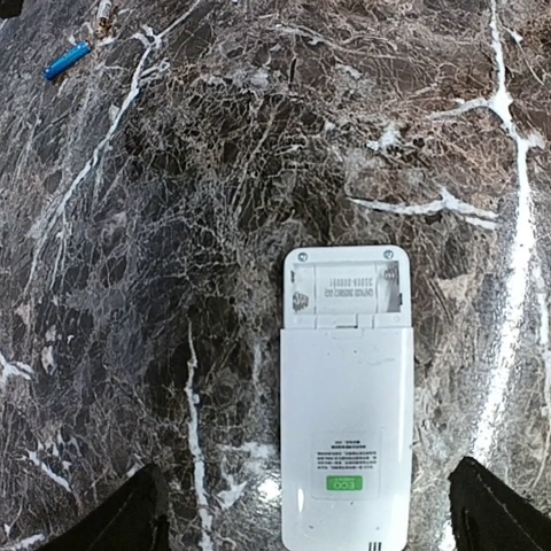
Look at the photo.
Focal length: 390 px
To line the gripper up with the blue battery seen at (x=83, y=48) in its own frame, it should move 16.4 cm left and 14.9 cm up.
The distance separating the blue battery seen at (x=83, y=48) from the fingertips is 30.5 cm.
